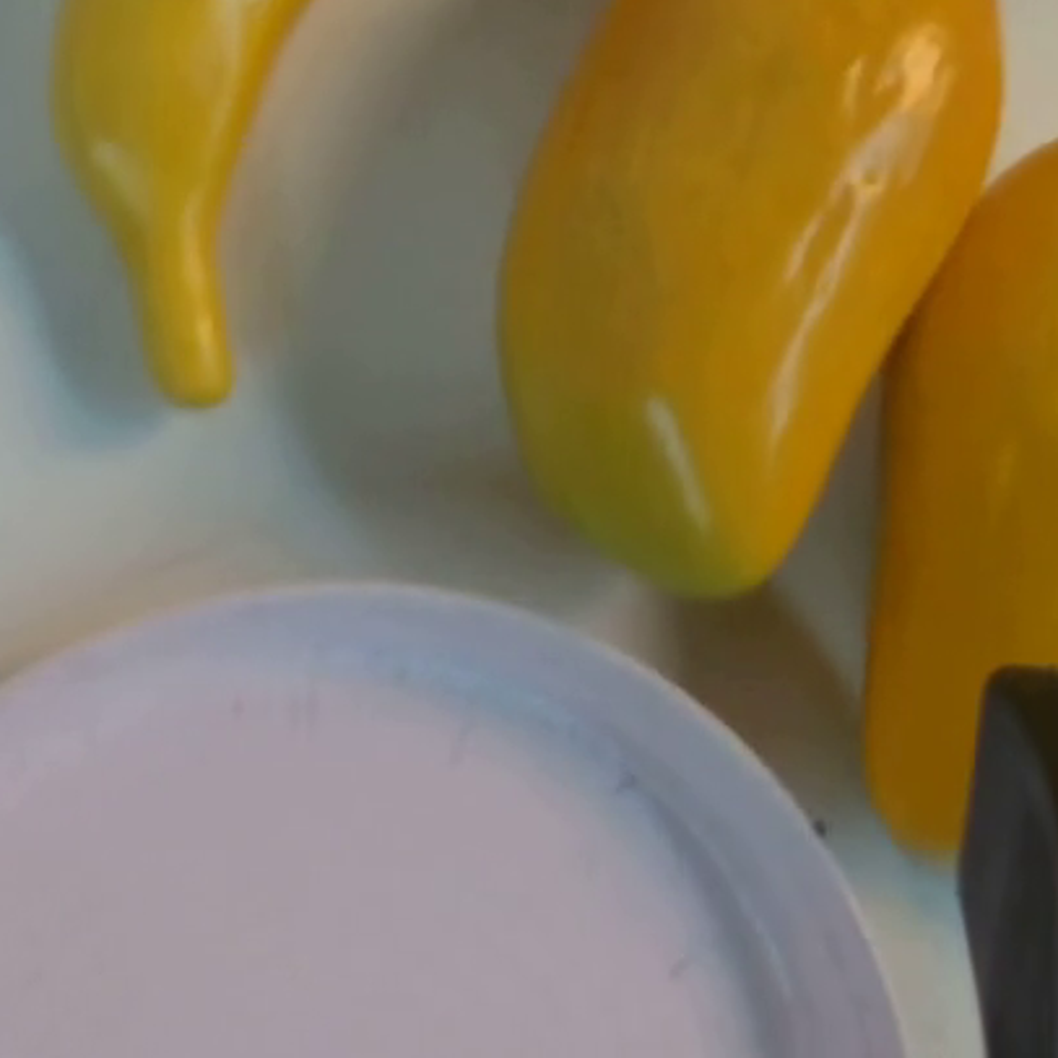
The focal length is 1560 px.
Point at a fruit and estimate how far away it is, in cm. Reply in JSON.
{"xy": [762, 159], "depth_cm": 21.7}
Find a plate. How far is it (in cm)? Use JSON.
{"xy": [375, 822], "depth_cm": 25.8}
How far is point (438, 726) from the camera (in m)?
0.260
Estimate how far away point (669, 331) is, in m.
0.216
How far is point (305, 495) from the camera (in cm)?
26.4
